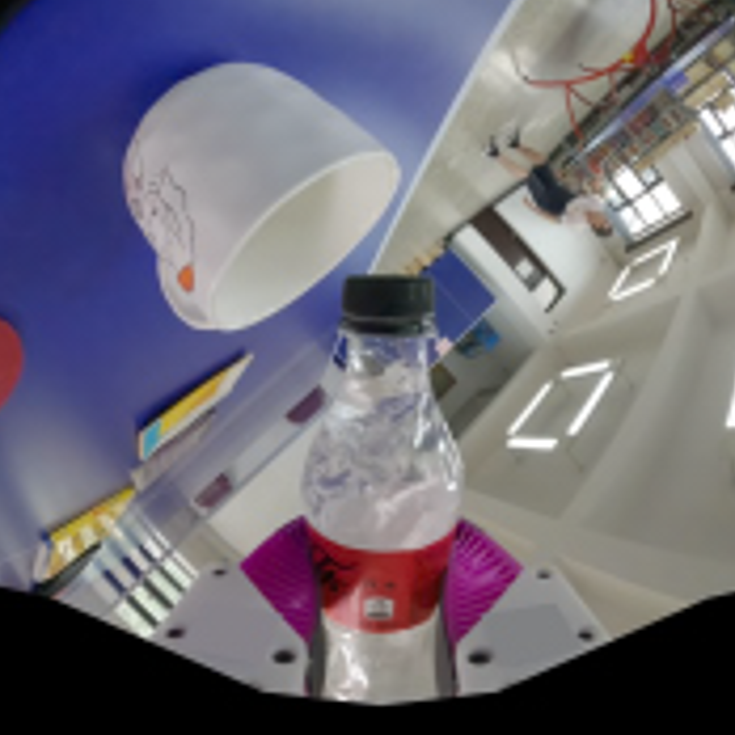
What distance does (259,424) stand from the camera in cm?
123.7

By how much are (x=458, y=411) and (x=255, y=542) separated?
18.719 ft

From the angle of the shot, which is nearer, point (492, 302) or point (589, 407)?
point (589, 407)

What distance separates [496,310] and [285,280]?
849.4 centimetres

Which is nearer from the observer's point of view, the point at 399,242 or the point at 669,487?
the point at 669,487

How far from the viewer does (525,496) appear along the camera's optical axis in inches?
183.41

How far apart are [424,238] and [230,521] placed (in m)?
5.785

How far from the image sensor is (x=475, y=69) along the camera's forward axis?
238mm

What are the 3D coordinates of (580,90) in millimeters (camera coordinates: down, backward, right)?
(-3248, -2762, 2438)

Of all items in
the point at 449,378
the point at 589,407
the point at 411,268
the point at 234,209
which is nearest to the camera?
the point at 234,209

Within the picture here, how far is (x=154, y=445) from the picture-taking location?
47.9cm

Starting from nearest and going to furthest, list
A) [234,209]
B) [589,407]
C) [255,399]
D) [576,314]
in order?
[234,209] → [255,399] → [589,407] → [576,314]

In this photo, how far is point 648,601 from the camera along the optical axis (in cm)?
145.2

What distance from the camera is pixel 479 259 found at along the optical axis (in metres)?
7.381

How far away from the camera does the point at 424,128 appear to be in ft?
1.007

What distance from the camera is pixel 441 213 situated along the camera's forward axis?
4897 millimetres

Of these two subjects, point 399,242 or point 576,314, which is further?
point 576,314

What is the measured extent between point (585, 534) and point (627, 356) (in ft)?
13.959

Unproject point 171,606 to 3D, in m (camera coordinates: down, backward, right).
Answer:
(3.241, -3.672, -2.728)

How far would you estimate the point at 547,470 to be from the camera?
4.744 m

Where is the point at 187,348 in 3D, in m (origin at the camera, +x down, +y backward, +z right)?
(-0.021, -0.363, -0.192)

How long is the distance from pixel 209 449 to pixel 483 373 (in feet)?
29.139

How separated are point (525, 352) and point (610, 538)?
6.553 m
